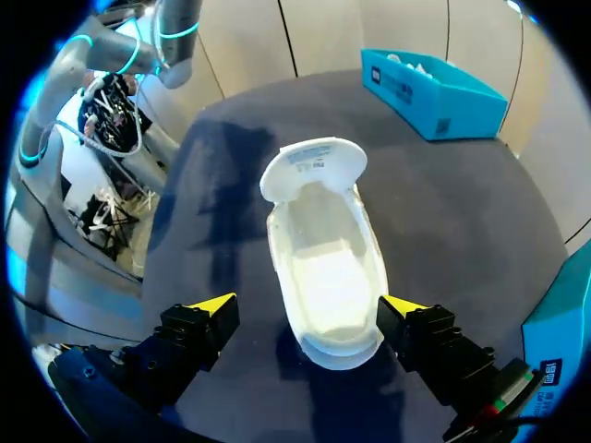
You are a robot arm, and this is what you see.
Prompt: is the spot at pixel [352, 112] more distant from the lens than the spot at pixel [379, 211]
Response: Yes.

Prompt: Is the spot at pixel [188, 222] nearer to the point the photo was taken from than the spot at pixel [237, 352]?
Response: No.

Prompt: Is it the spot at pixel [239, 188] or the spot at pixel [243, 381] that's closer to the camera?
Response: The spot at pixel [243, 381].

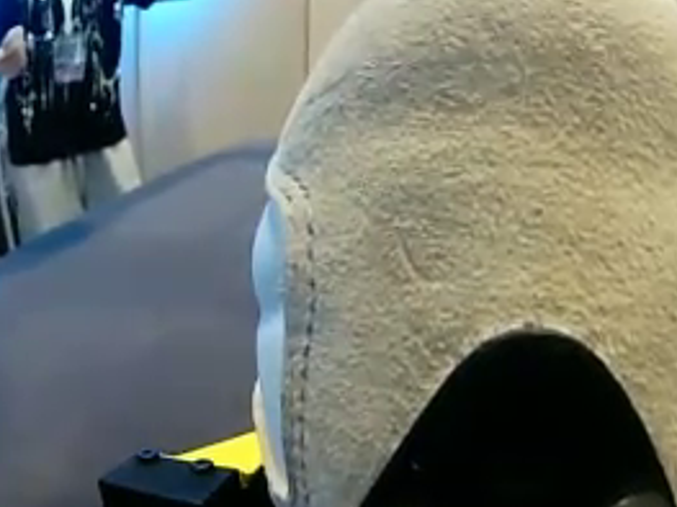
Prompt: is the spot at pixel [184, 353] more distant from the lens than the spot at pixel [73, 173]
Response: No.

Prompt: Is the spot at pixel [353, 52] nearer to the point the photo was taken from than the spot at pixel [184, 379]?
Response: Yes.

Prompt: Is it the spot at pixel [490, 168] or the spot at pixel [129, 194] that's closer to the camera?
Response: The spot at pixel [490, 168].

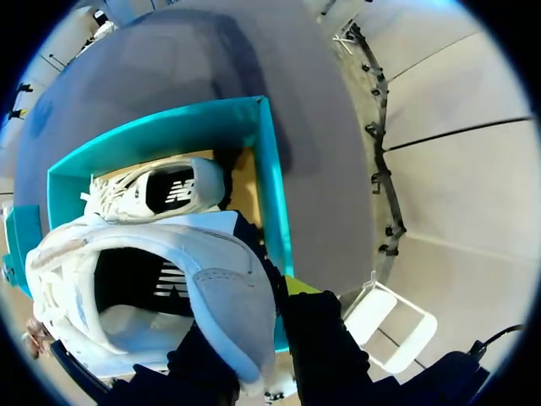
Prompt: is the spot at pixel [133, 178] more distant from the lens than the spot at pixel [398, 249]
Response: No.

Prompt: Is the spot at pixel [206, 133] nearer to the point the photo was taken from than the spot at pixel [357, 99]?
Response: Yes.

